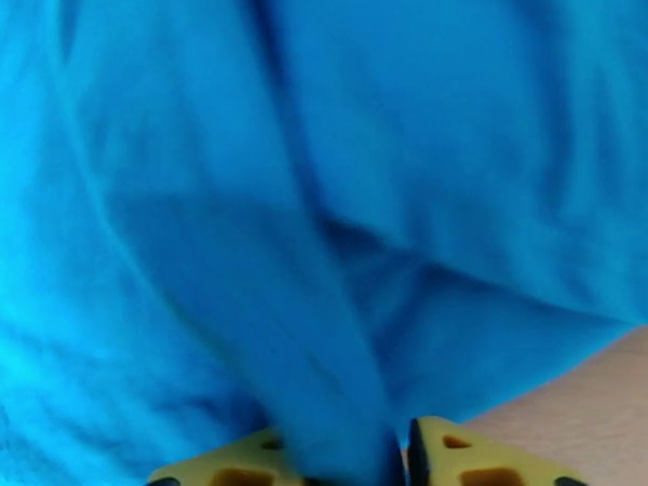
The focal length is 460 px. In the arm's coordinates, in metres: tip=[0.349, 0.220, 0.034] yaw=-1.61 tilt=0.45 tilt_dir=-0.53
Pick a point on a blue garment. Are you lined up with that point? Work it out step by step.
Blue garment: at (345, 135)
Going straight down, the gripper lands at: (387, 424)
Error right in the picture ≈ -0.006 m
Error up in the picture ≈ 0.061 m
Picture right, in the arm's axes = (cos(yaw), sin(yaw)) = (cos(-1.61), sin(-1.61)) = (-0.039, -0.999)
Picture up, in the arm's axes = (-sin(yaw), cos(yaw)) = (0.999, -0.039)
Move = error right × picture right + error up × picture up = -0.006 × (-0.039, -0.999) + 0.061 × (0.999, -0.039) = (0.061, 0.004) m
Target = tip + move = (0.349, 0.220) + (0.061, 0.004) = (0.410, 0.224) m
Length of the move = √(0.061² + 0.004²) = 0.061 m
Lined up (within 0.02 m)? 0.061 ≥ 0.02, so no
